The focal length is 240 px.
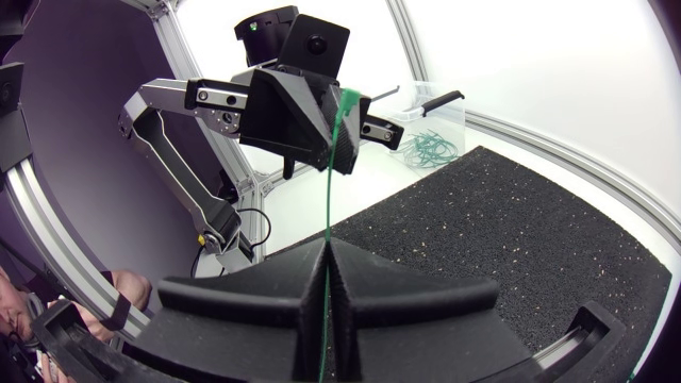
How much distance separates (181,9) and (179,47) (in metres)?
0.152

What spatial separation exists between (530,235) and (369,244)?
288 millimetres

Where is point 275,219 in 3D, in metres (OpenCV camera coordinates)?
(-0.152, 0.110, 0.645)

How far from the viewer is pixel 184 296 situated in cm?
3.7

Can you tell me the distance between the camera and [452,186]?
0.458 metres

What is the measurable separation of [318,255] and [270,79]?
0.101 metres

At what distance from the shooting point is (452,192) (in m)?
0.445

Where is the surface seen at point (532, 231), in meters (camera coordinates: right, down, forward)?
(0.325, 0.083, 0.282)

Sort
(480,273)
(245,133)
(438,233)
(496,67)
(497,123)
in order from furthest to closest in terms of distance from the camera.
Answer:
(497,123)
(496,67)
(438,233)
(480,273)
(245,133)

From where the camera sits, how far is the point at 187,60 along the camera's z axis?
59.1cm

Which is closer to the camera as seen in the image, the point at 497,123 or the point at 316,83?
the point at 316,83

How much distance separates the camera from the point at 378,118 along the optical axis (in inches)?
7.41

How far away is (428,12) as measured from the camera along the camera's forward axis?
23.18 inches

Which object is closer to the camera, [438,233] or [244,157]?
[438,233]

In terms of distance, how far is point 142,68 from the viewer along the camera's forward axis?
1.757 m

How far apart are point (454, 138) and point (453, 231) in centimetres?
26.0

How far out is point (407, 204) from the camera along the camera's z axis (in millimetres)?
474
